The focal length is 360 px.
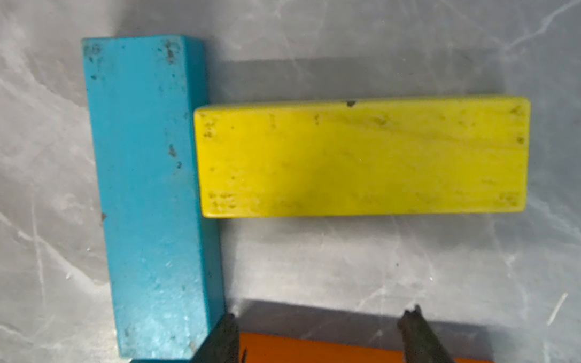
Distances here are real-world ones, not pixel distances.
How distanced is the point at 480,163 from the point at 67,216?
133 mm

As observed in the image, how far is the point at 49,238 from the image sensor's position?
5.33 inches

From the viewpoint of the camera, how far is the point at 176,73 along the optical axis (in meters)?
0.10

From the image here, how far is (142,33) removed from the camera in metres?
0.11

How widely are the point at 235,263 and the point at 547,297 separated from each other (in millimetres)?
103

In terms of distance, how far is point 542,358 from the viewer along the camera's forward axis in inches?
4.78

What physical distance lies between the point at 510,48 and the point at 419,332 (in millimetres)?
78

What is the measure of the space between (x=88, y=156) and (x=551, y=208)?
0.15 metres

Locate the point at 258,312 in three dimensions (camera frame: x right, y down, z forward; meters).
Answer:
(-0.010, 0.041, 0.131)

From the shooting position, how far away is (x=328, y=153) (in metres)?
0.10

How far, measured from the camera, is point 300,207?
0.338 ft

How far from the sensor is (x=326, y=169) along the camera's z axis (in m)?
0.10

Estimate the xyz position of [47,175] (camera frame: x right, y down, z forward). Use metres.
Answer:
(-0.080, -0.003, 0.129)

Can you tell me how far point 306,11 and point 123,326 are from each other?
0.10 m

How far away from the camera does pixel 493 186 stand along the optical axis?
0.308 ft

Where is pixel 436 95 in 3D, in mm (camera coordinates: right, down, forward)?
(44, -24, 103)

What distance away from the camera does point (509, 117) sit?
8.8 centimetres

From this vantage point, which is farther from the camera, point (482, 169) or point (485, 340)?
point (485, 340)

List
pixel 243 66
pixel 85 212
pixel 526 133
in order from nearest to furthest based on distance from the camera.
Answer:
pixel 526 133 < pixel 243 66 < pixel 85 212

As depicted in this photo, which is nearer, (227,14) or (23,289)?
(227,14)

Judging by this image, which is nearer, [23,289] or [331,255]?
[331,255]

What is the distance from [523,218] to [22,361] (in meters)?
0.18

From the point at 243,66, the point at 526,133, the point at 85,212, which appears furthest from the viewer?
the point at 85,212
